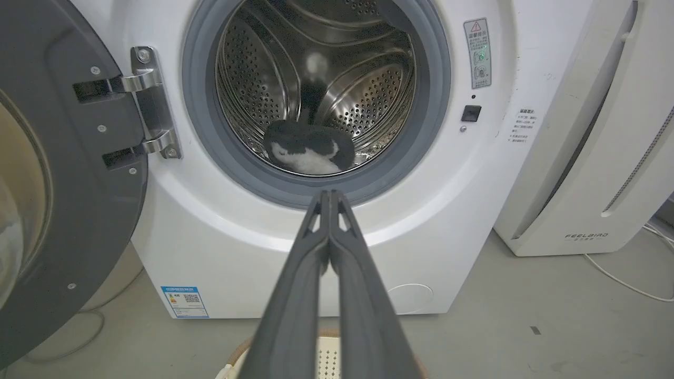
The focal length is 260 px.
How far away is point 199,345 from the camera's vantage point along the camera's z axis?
0.53 meters

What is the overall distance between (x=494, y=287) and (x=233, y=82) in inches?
31.09

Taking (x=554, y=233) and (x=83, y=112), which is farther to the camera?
(x=554, y=233)

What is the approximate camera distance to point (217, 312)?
0.54 metres

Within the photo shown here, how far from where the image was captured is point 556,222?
680 millimetres

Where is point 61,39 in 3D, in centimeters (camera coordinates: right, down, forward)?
(-24.2, -12.9, 21.2)

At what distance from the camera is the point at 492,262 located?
75.7 centimetres

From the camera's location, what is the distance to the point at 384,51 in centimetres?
38.8

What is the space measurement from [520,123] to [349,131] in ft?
0.84

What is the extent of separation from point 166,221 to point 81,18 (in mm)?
277

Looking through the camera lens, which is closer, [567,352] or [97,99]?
[97,99]

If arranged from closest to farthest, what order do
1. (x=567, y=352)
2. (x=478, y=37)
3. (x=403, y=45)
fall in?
1. (x=478, y=37)
2. (x=403, y=45)
3. (x=567, y=352)

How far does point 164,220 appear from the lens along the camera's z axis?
39.8 centimetres

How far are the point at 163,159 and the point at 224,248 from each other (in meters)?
0.17

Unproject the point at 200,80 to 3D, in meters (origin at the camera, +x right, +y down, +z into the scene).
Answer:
(-0.163, -0.127, 0.313)

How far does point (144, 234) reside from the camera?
0.41 metres

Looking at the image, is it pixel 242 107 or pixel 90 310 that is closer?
pixel 242 107

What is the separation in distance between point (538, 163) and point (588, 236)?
0.951 feet

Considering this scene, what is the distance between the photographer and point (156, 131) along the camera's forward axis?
0.34m

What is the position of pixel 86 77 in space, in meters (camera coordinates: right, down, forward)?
(-0.238, -0.104, 0.237)

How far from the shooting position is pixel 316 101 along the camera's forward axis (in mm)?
439

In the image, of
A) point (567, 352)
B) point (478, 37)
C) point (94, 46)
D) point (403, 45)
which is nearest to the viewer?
point (94, 46)

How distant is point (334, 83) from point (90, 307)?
75.5 centimetres
